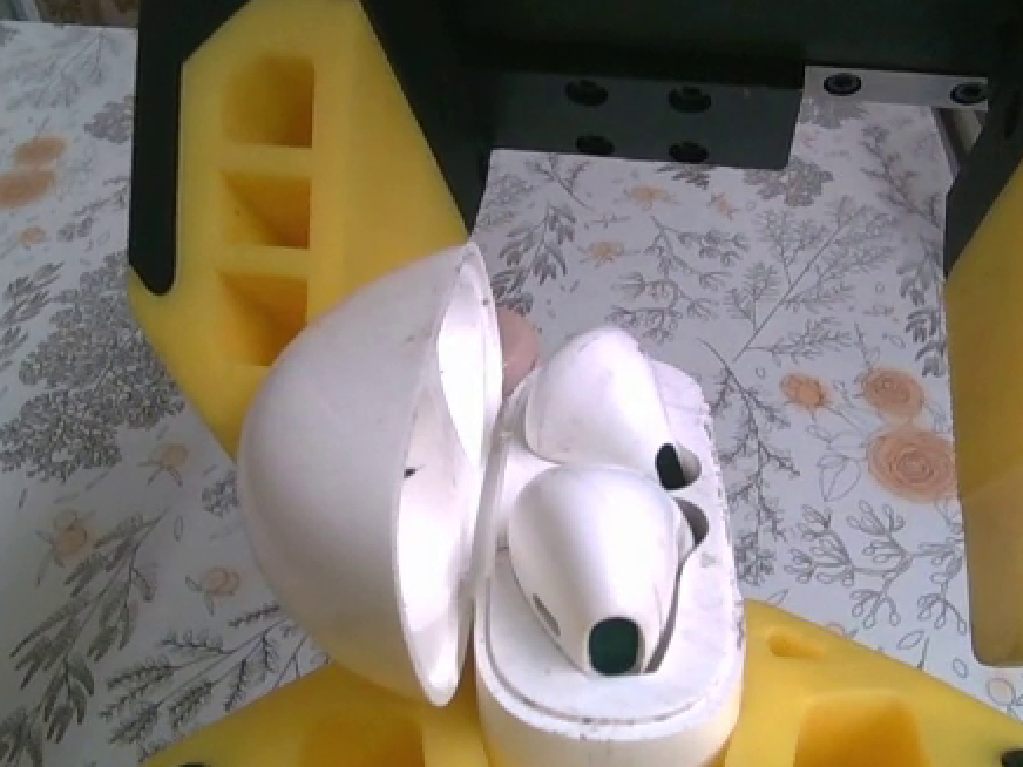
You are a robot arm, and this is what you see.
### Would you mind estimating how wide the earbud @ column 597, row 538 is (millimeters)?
13 millimeters

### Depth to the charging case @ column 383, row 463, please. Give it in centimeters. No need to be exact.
6 centimeters

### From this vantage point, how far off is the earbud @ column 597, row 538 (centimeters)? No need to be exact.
6 centimeters

